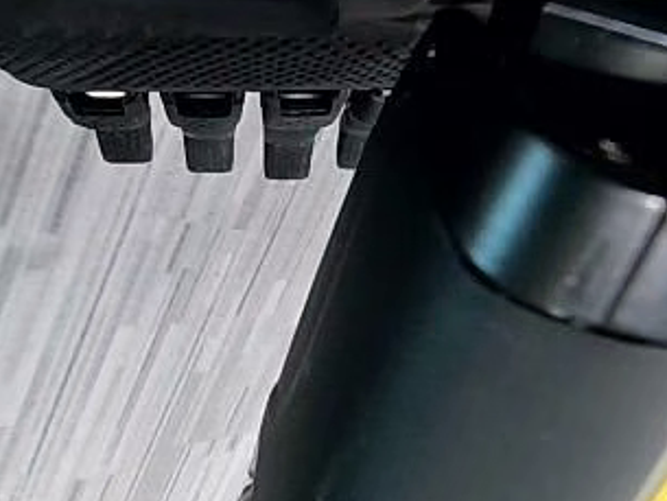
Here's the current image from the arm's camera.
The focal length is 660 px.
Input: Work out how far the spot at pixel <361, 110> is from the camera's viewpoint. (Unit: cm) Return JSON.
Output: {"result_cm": 15.2}
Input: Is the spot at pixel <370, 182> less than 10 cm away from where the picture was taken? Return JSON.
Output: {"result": true}
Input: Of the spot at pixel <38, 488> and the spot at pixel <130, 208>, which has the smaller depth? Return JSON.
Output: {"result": "spot at pixel <130, 208>"}
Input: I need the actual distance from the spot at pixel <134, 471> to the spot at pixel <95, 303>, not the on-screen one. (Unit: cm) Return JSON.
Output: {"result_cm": 44.5}
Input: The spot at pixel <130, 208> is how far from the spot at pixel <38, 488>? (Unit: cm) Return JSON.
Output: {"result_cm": 50.7}
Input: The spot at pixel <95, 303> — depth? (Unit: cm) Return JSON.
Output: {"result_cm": 93.1}
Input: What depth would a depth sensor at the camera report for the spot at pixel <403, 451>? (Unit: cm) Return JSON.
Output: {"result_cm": 6.4}
